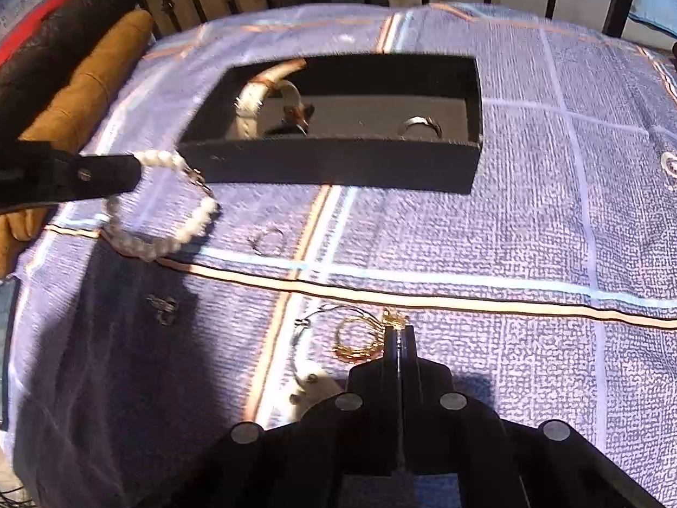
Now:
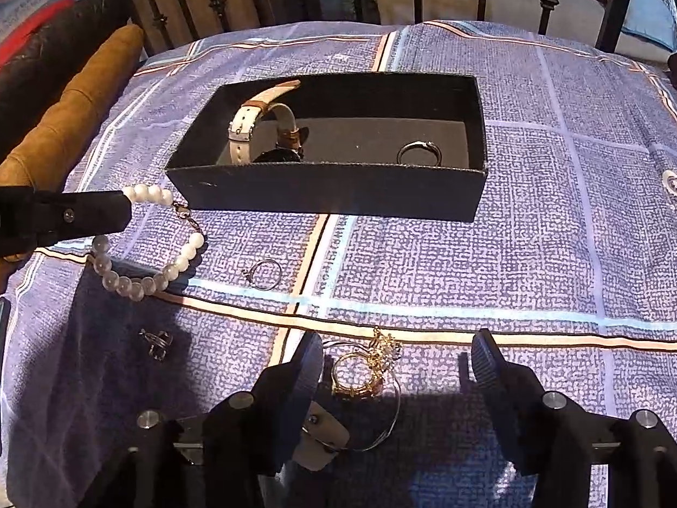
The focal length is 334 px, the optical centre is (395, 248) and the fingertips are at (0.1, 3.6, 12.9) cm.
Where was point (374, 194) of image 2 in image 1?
[375, 166]
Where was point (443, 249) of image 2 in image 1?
[440, 219]
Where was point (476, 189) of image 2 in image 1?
[472, 162]
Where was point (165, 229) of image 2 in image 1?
[174, 202]
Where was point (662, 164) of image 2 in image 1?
[662, 146]
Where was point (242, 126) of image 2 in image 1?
[249, 102]
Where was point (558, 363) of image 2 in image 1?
[549, 331]
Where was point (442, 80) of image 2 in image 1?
[444, 60]
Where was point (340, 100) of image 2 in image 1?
[345, 79]
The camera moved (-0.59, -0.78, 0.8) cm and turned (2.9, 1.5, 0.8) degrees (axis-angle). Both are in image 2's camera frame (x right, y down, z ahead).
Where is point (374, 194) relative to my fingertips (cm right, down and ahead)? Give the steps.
Same point in image 1: (375, 166)
Lens distortion: too large to triangulate
Depth: about 18.2 cm
Right of the camera = (x - centre x) * depth / focal length = (374 - 395) * 18.2 / 334 = -1.1 cm
Down from the camera = (y - centre y) * depth / focal length = (194 - 248) * 18.2 / 334 = -2.9 cm
Offset = (right, down, depth) - fingertips = (-1.1, -2.9, 18.2) - (0.1, 3.6, 12.9) = (-1.2, -6.5, 5.3) cm
Between the fingers? no
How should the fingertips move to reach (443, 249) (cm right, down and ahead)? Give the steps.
Same point in image 1: (440, 219)
Lens distortion: small
With the camera's turn undone = (440, 219) rotated by (-2.9, -1.5, -0.8) degrees = (431, 235)
Shift in y = 235 - 249 = -14 px
Pixels from centre = 235 - 248 = -13 px
Depth = (focal length * move down - pixels from centre * move ahead) / shift = (334 * (-0.78) - (-13) * 0.8) / (-14) = (-260.52 - (-10.4)) / (-14) = -250.12 / (-14) = 17.9 cm
Right of the camera = (x - centre x) * depth / focal length = (443 - 395) * 17.9 / 334 = 2.6 cm
Down from the camera = (y - centre y) * depth / focal length = (249 - 248) * 17.9 / 334 = 0.1 cm
Offset = (right, down, depth) - fingertips = (2.6, 0.1, 17.9) - (0.1, 3.6, 12.9) = (2.5, -3.5, 5.0) cm
Between the fingers? no
